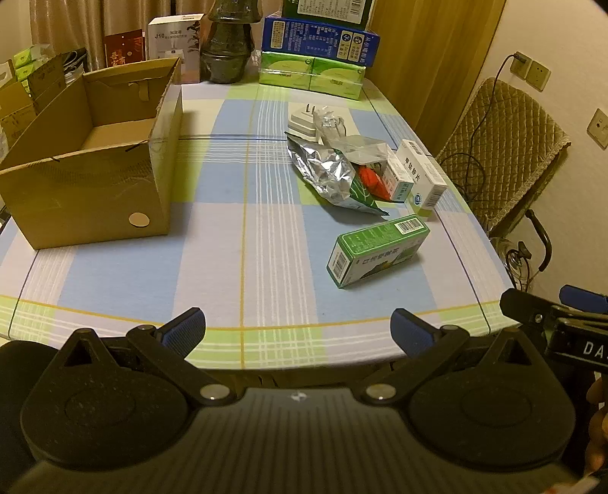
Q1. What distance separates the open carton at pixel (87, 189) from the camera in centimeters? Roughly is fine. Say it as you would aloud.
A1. Twenty-three centimetres

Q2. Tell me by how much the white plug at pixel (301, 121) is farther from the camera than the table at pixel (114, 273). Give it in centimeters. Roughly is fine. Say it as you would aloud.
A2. Twenty-three centimetres

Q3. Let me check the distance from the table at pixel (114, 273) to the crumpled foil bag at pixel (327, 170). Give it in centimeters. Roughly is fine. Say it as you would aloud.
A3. Thirty-one centimetres

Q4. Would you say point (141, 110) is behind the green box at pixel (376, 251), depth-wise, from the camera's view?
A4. Yes

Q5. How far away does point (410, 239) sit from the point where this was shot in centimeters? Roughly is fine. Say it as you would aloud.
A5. Thirty centimetres

